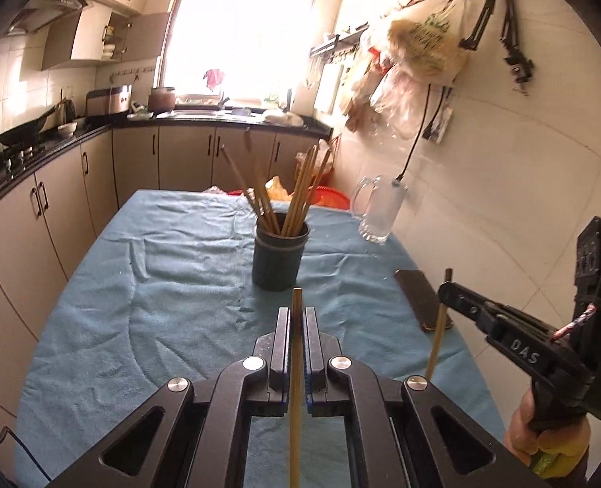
Q: Can you tell if the spot at (255, 252) is closer to the camera than the spot at (396, 224)?
A: Yes
Q: Can you tell if the spot at (187, 249) is closer to the camera than the spot at (132, 304)?
A: No
Q: Can you tell if the spot at (137, 187) is closer to the camera than the spot at (370, 269)?
A: No
Q: Find the depth of the spot at (373, 107). Roughly is fine.
A: The depth is 72 cm.
